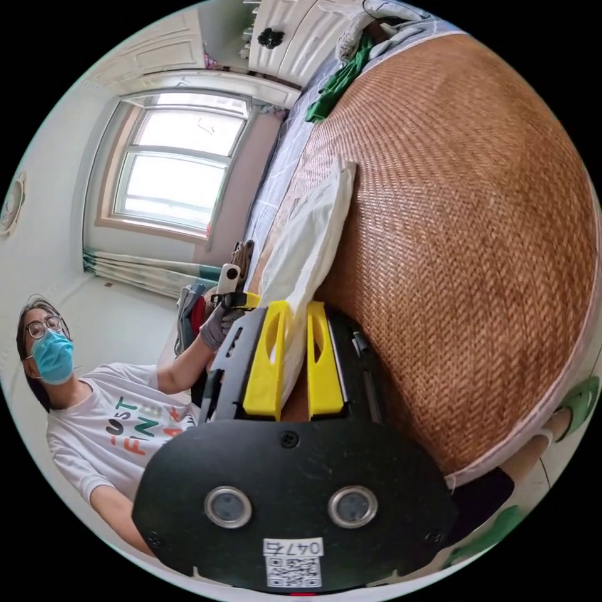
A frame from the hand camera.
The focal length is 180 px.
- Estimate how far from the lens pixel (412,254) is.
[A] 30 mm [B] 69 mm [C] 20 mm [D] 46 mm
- [B]
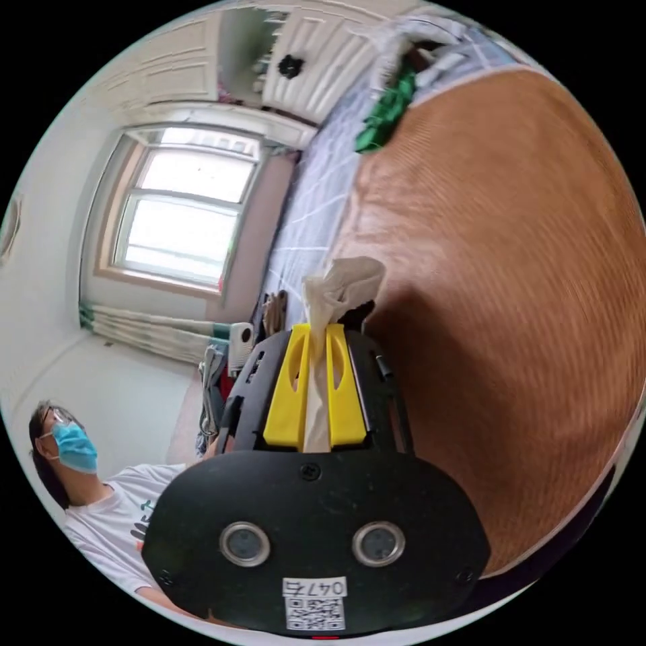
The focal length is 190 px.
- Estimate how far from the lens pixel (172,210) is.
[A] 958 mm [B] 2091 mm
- [B]
